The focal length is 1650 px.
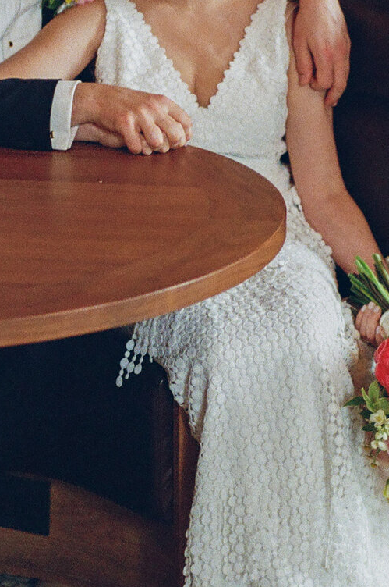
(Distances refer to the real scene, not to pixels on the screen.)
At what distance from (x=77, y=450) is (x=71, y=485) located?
0.17m

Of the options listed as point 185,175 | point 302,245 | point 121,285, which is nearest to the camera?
point 121,285

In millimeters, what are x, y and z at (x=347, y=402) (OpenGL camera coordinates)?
(226, -160, -2468)

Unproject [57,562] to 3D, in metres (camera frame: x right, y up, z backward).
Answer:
(-0.23, -0.46, -2.89)

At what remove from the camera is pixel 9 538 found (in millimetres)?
2920

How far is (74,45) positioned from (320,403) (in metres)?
0.77

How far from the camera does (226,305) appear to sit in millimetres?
2515

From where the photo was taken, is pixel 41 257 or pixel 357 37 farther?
pixel 357 37

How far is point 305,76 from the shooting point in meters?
2.73

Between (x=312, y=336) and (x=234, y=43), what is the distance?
1.95 ft

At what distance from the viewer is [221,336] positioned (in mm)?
2470

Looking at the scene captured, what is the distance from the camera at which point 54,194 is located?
2192 mm

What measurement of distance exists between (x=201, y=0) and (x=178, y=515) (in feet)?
2.86

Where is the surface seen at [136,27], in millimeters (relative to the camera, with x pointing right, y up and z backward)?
(-100, 451, -2793)

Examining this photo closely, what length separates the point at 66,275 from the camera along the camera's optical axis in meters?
1.86

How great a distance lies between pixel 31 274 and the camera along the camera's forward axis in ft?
6.11

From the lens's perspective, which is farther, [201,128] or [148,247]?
[201,128]

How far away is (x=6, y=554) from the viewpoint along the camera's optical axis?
293cm

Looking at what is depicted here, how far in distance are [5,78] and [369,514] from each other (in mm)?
888

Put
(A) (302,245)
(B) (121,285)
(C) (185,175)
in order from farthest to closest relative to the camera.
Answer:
1. (A) (302,245)
2. (C) (185,175)
3. (B) (121,285)

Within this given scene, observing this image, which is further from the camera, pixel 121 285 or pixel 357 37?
pixel 357 37

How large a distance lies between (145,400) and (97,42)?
0.65m

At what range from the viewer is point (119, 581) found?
9.26 feet
